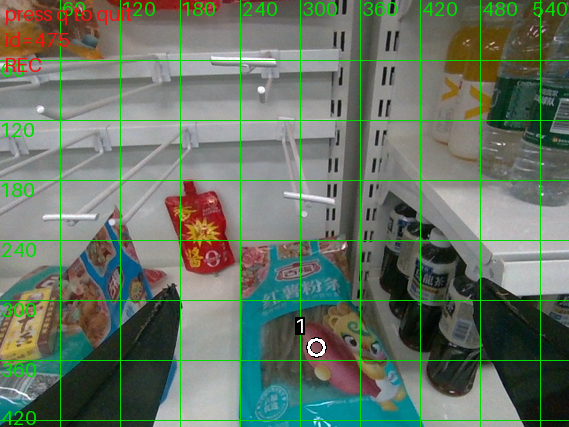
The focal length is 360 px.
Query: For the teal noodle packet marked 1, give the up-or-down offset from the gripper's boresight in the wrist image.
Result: down by 0.298 m
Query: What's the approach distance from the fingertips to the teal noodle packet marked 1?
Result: 0.236 m
